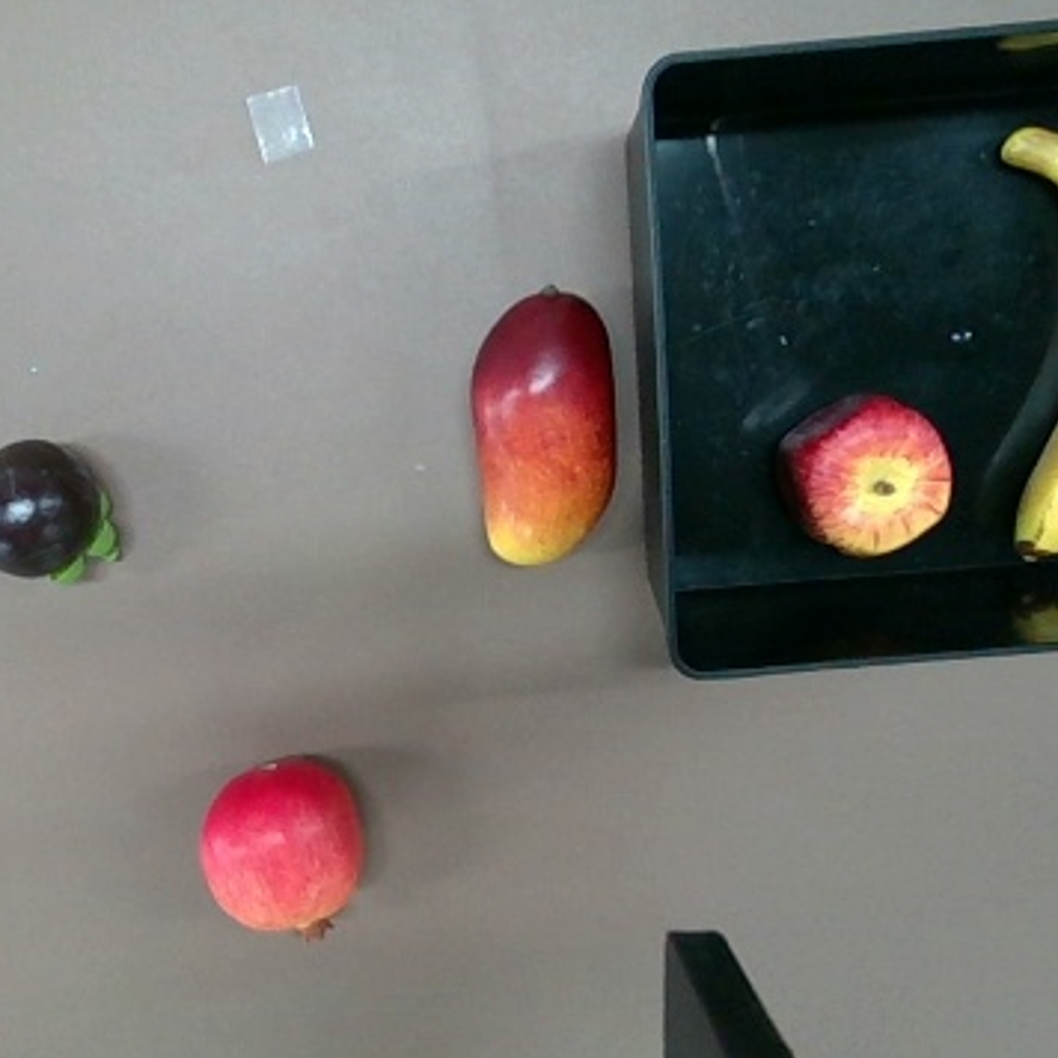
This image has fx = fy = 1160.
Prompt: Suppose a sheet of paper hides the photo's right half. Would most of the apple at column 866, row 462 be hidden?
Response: yes

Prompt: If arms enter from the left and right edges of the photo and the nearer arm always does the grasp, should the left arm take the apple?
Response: no

